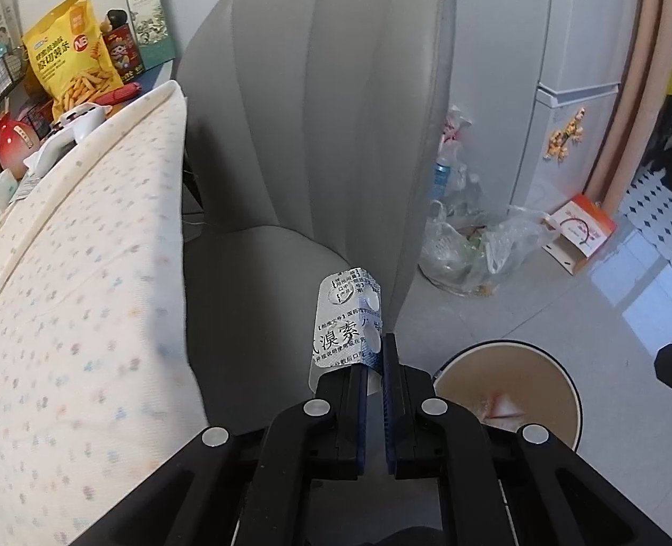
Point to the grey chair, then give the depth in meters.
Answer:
(318,108), 0.392 meters

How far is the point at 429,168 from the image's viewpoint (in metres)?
0.26

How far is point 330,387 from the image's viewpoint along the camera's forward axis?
9.3cm

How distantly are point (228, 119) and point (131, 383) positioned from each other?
464 millimetres

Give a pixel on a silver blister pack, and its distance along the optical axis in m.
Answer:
(347, 317), 0.114 m

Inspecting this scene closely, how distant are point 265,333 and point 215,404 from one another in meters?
0.13

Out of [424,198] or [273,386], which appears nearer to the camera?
[424,198]

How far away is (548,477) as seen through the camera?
0.153ft

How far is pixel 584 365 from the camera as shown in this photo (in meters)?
0.73

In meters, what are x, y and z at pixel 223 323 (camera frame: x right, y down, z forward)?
(-0.180, 0.081, 0.497)

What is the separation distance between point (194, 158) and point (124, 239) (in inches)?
15.53

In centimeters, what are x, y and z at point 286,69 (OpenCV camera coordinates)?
(-7.7, -28.4, 39.5)

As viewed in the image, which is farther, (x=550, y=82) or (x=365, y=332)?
(x=550, y=82)

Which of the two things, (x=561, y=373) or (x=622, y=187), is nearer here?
(x=561, y=373)

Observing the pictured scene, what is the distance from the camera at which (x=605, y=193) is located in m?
0.90

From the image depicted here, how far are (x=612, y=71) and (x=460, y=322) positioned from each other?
2.989 ft

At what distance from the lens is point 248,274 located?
1.793ft

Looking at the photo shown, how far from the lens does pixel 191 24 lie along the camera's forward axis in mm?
608

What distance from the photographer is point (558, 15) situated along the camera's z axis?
39.6cm
